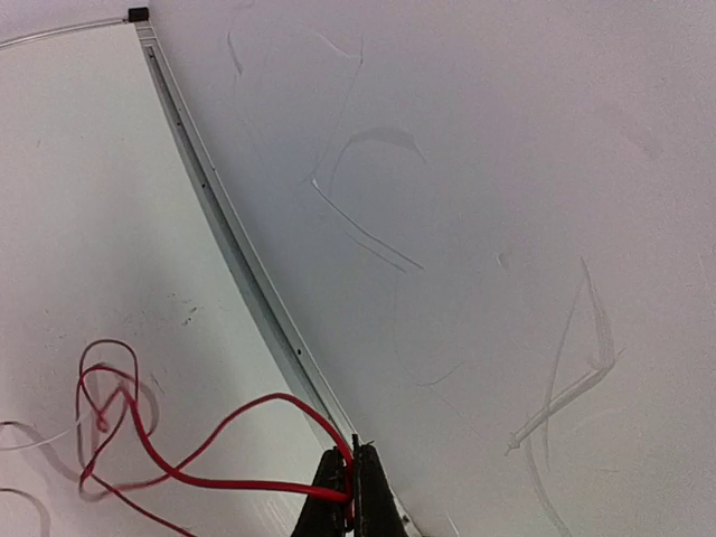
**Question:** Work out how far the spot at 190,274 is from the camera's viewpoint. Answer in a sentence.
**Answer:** The spot at 190,274 sits about 29.4 cm away.

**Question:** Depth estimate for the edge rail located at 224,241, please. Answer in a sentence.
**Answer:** I'd estimate 32.8 cm.

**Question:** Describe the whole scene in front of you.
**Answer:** A thin red wire loops and tangles over a smooth white panel on the left and runs to the dark fingers of your gripper at the bottom. A metallic strip runs diagonally along the panel's edge, with a small black piece at its upper corner. To the right is a plain pale grey surface with scuffs and some translucent streaks.

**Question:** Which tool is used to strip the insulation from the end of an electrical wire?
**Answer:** Wire strippers

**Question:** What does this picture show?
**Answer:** Two dark gripper fingers are at a looping red wire, in front of a white panel with a metal edge and a scuffed pale surface.

